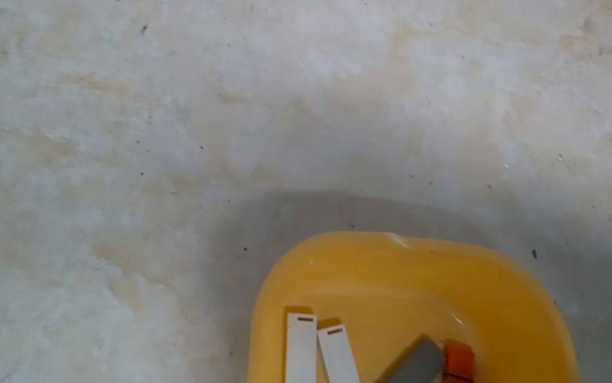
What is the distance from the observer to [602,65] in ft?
1.346

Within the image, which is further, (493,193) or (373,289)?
(493,193)

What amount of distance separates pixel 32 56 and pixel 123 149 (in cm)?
10.0

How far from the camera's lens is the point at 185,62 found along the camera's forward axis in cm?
33.4

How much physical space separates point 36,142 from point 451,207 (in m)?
0.290

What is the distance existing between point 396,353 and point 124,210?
190 millimetres

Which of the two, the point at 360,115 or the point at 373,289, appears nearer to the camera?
the point at 373,289

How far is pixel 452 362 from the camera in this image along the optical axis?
0.951 feet

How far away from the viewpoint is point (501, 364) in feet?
0.925

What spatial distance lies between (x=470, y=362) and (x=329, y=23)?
9.95 inches

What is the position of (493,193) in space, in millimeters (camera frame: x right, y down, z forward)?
(133, 1, 344)

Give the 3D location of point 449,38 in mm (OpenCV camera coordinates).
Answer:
(117, -121, 389)

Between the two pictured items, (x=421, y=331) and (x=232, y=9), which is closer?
(x=421, y=331)

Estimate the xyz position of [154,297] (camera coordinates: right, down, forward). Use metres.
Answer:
(-0.094, 0.060, 0.273)

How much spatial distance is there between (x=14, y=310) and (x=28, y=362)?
0.030 meters

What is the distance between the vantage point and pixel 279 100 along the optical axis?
0.337 m

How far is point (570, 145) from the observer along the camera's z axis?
0.373m

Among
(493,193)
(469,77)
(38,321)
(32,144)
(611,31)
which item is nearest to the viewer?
(38,321)

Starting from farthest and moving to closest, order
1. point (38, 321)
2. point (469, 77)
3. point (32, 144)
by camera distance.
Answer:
point (469, 77) → point (32, 144) → point (38, 321)

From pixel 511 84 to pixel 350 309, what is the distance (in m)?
0.225

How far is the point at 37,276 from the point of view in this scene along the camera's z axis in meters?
0.264

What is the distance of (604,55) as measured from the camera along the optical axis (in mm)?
415

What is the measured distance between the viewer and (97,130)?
0.302 m
